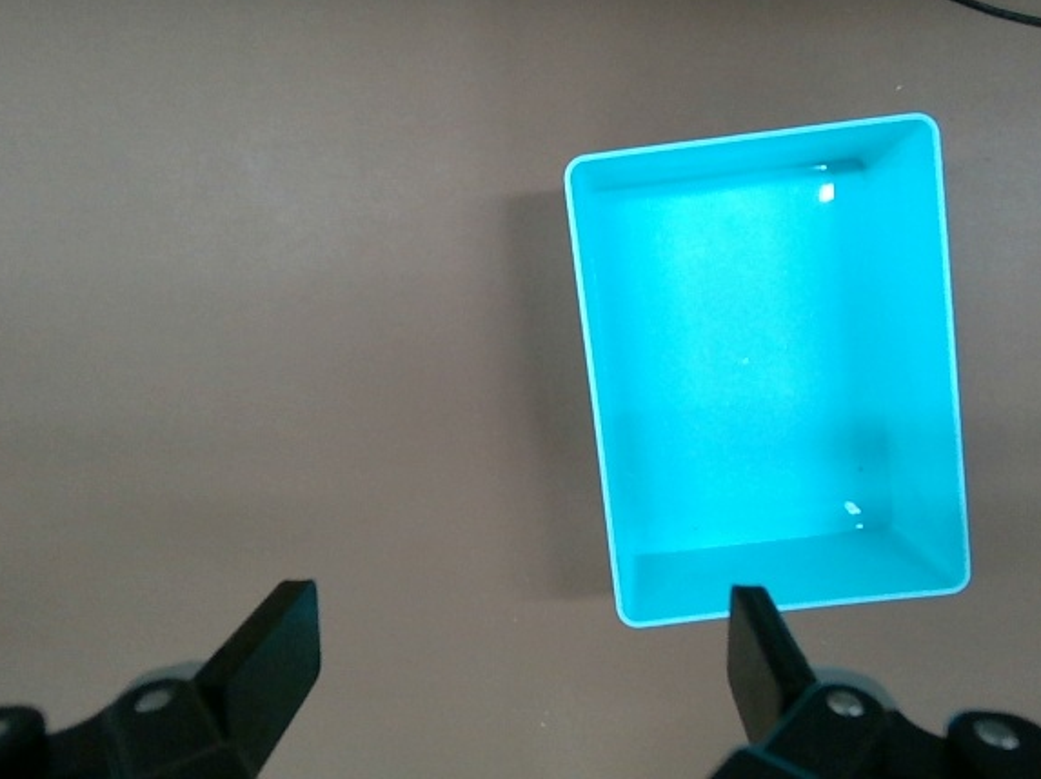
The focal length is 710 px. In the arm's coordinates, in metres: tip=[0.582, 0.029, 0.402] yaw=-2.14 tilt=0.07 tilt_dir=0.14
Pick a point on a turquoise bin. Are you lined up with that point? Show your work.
Turquoise bin: at (763, 280)
Where the gripper would land: (580, 387)
Gap right in the picture ≈ 0.145 m
Gap up in the picture ≈ 0.083 m
Picture right, in the arm's axes = (cos(yaw), sin(yaw)) = (cos(-2.14), sin(-2.14)) = (-0.539, -0.842)
Picture up, in the arm's axes = (-sin(yaw), cos(yaw)) = (0.842, -0.539)
Move = gap right × picture right + gap up × picture up = 0.145 × (-0.539, -0.842) + 0.083 × (0.842, -0.539) = (-0.008, -0.167) m
New position = tip + move = (0.582, 0.029) + (-0.008, -0.167) = (0.574, -0.138) m
Distance to move = √((-0.008)² + (-0.167)²) = 0.167 m
Lined up (within 0.02 m)? 0.167 ≥ 0.02, so no
